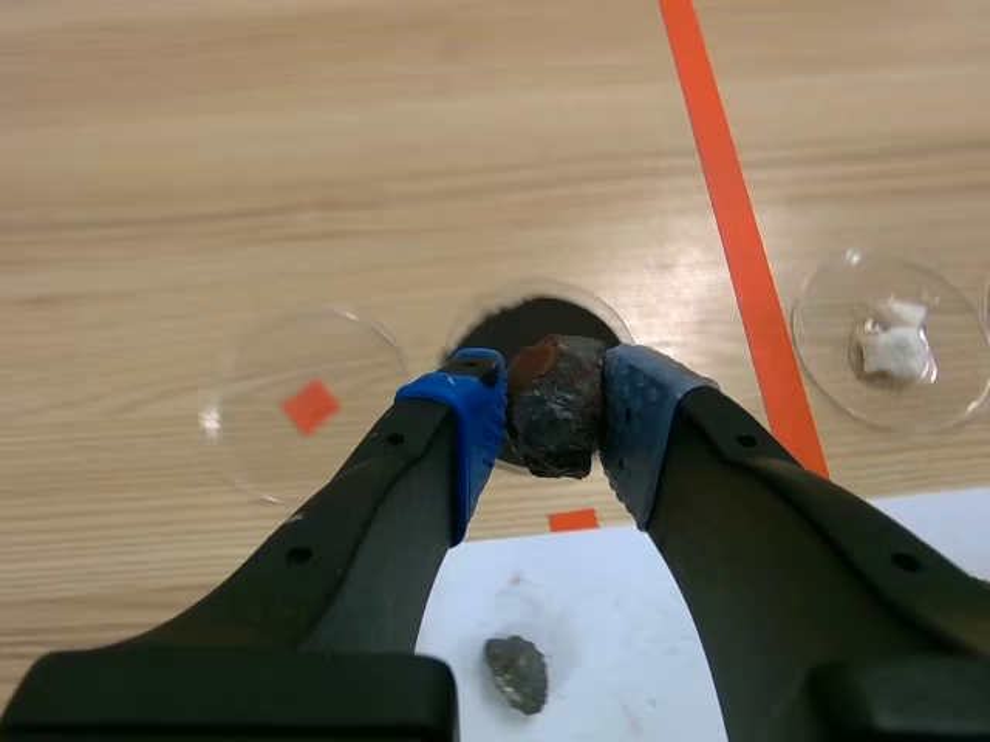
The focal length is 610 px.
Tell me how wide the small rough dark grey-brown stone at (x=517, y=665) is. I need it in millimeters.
19 mm

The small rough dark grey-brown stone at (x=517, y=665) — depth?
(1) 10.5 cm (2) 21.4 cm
2

